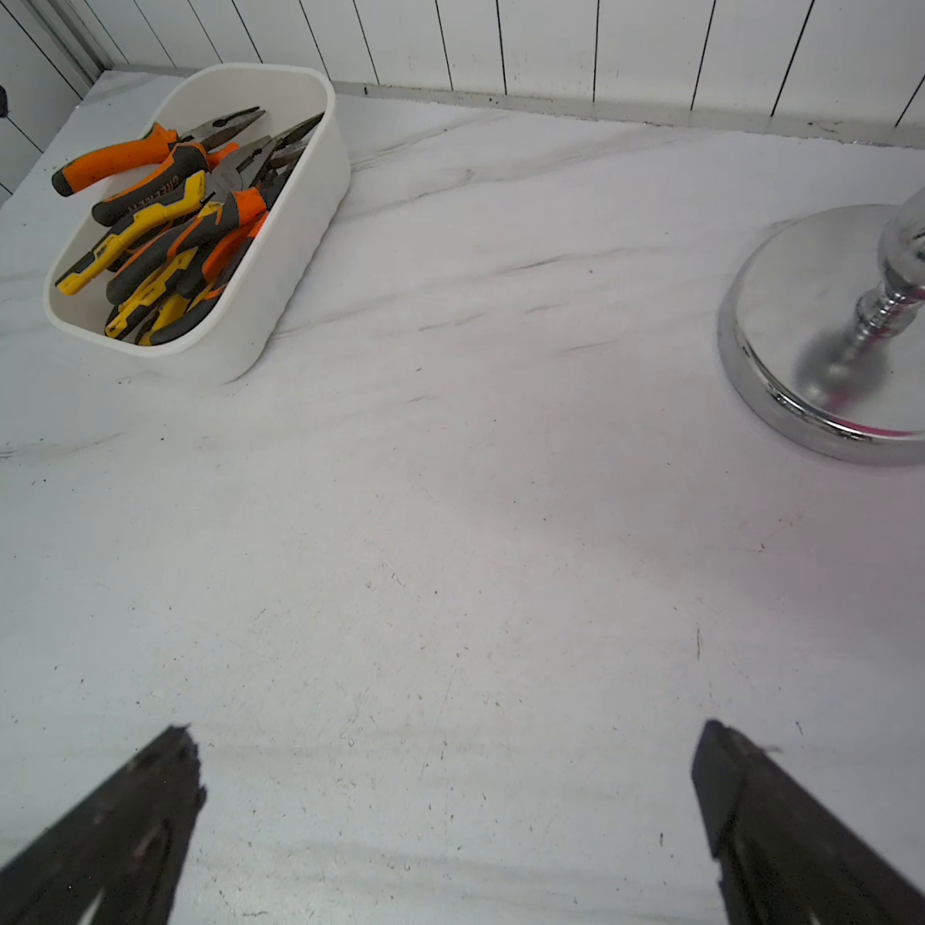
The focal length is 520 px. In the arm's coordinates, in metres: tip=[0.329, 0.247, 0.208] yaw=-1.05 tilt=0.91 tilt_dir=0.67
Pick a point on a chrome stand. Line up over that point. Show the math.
Chrome stand: at (853, 351)
Spot straight below the gripper: (525, 731)
Offset right in the picture ≈ 0.189 m
Offset up in the picture ≈ 0.174 m
Picture right, in the arm's axes = (cos(yaw), sin(yaw)) = (cos(-1.05), sin(-1.05)) = (0.498, -0.867)
Picture up, in the arm's axes = (-sin(yaw), cos(yaw)) = (0.867, 0.498)
Move = offset right × picture right + offset up × picture up = 0.189 × (0.498, -0.867) + 0.174 × (0.867, 0.498) = (0.245, -0.077) m
Goal = tip + move = (0.329, 0.247) + (0.245, -0.077) = (0.574, 0.170) m
Distance to move = √(0.245² + (-0.077)²) = 0.257 m
Lined up to begin with (within 0.02 m)? 0.257 ≥ 0.02, so no
